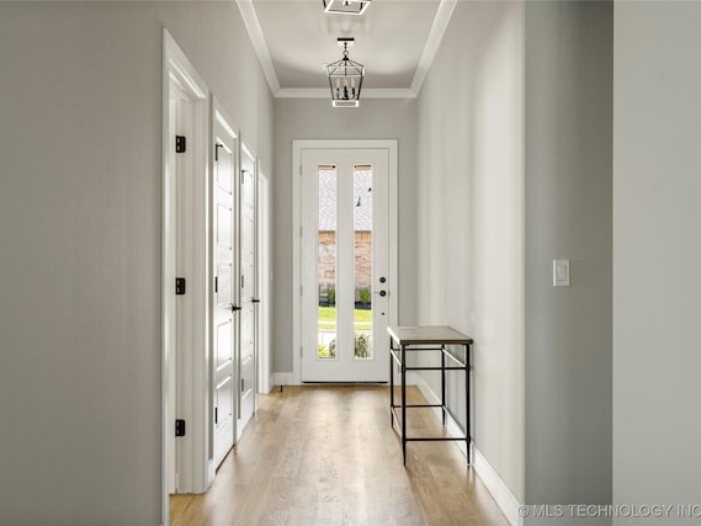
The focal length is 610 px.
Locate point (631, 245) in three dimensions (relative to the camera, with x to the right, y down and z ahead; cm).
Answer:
(72, -4, 158)

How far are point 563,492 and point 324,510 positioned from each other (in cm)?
108

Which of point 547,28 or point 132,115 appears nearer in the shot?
point 132,115

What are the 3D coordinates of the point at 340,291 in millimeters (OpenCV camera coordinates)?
(-99, 284, 6152)

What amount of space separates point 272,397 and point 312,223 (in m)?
1.75

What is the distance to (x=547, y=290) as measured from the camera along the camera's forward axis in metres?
2.67

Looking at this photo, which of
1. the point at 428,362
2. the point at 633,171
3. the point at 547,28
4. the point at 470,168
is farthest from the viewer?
the point at 428,362

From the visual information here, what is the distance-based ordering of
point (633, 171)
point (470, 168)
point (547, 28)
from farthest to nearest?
point (470, 168)
point (547, 28)
point (633, 171)

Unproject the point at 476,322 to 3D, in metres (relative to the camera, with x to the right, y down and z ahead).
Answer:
(0.72, 0.34, 3.54)

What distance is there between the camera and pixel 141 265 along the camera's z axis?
2.15 meters

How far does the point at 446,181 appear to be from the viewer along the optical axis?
14.7 feet

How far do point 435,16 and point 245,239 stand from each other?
2157 millimetres

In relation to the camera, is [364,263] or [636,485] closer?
[636,485]

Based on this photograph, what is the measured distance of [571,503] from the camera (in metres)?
2.70

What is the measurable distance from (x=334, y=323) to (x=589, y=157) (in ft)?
12.5

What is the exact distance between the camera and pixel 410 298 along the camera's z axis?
6142 millimetres

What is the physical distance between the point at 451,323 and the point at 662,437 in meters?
2.84

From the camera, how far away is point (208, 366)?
322 centimetres

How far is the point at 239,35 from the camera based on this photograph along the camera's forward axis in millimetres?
4135

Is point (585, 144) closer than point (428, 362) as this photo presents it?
Yes

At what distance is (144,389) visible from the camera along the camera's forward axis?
86.6 inches

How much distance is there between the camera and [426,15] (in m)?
4.38

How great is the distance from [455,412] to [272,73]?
340cm
